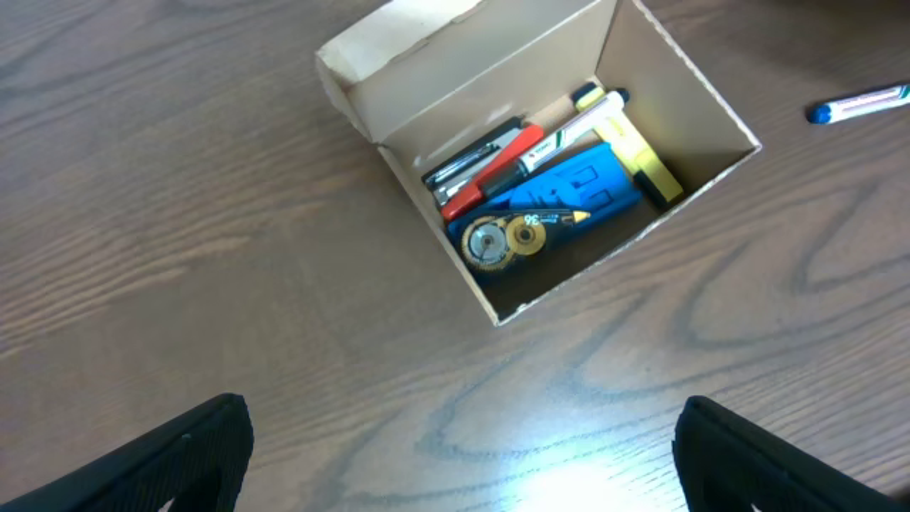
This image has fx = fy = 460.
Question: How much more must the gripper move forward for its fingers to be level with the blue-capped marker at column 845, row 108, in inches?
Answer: ~11.7 inches

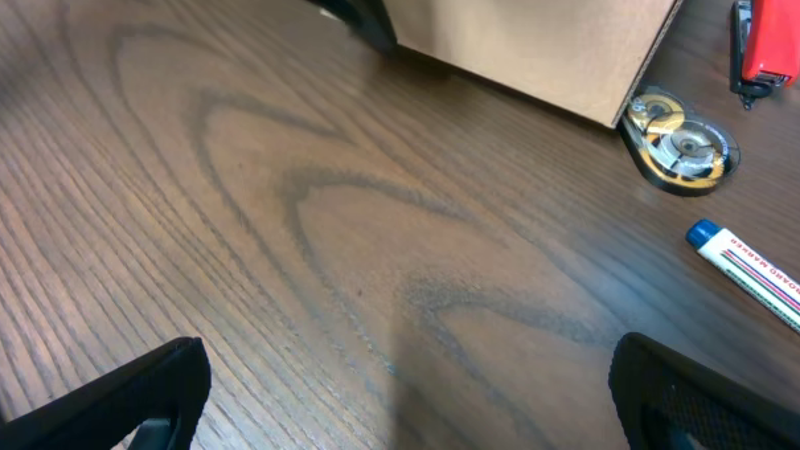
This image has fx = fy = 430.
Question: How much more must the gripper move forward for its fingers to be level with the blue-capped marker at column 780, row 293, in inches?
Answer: ~3.1 inches

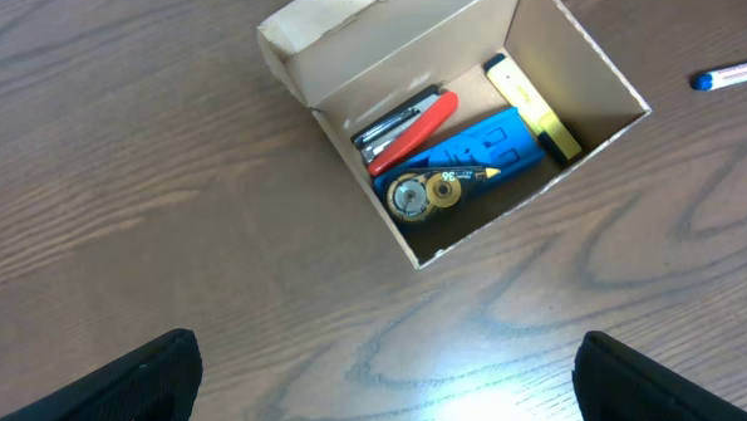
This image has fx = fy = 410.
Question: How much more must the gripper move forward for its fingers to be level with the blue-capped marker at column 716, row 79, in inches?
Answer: ~11.6 inches

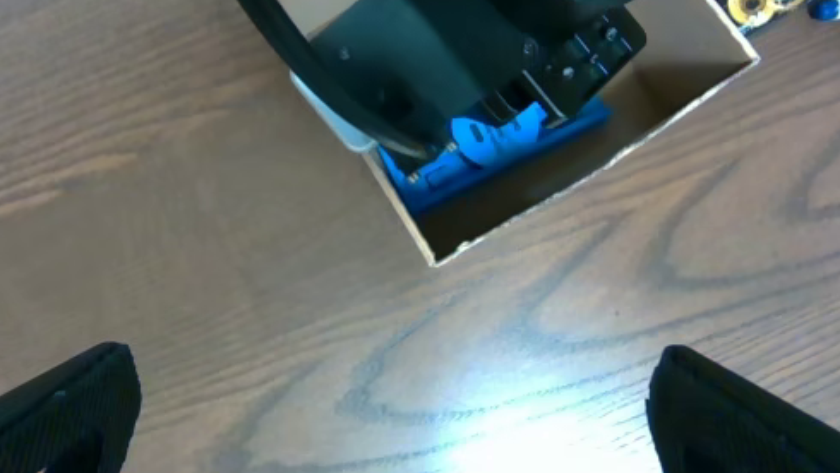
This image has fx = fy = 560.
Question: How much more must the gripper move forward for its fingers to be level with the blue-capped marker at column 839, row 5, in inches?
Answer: ~11.6 inches

